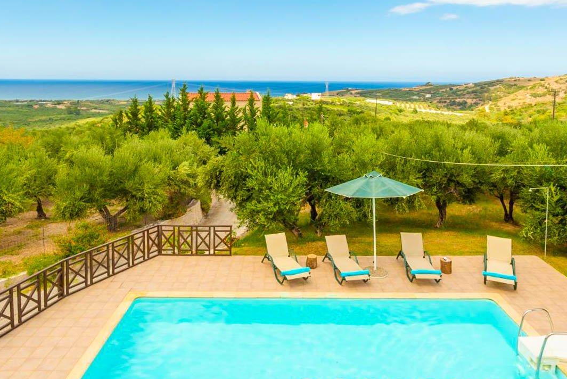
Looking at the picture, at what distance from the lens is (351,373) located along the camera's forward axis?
7.22 m

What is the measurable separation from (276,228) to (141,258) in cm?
510

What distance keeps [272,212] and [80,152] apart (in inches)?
485

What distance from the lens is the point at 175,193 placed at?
78.3ft

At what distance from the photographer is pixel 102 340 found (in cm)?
770

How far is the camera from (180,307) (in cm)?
955

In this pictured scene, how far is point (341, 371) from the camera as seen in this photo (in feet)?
24.0

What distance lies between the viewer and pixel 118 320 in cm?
851

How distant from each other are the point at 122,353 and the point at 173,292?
217 centimetres

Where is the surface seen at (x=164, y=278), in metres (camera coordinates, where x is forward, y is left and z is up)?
(10.76, 2.90, -2.17)

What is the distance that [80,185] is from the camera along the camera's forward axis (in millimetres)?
19532

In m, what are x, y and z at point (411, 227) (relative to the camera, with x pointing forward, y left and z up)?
(17.41, -5.19, -1.53)

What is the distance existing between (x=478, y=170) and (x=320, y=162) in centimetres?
626

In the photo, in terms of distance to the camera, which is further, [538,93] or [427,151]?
[538,93]

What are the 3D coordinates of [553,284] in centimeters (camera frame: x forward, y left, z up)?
(1029, -660, -232)

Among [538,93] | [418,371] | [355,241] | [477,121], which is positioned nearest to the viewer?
[418,371]

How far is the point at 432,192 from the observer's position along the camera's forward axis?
16220mm

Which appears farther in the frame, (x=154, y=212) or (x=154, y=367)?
(x=154, y=212)

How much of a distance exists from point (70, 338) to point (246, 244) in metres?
7.54

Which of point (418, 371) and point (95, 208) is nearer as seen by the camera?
point (418, 371)

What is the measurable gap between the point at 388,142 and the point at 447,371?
39.4 ft

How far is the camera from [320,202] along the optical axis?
48.6ft

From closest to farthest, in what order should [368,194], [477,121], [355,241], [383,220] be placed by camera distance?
1. [368,194]
2. [355,241]
3. [383,220]
4. [477,121]
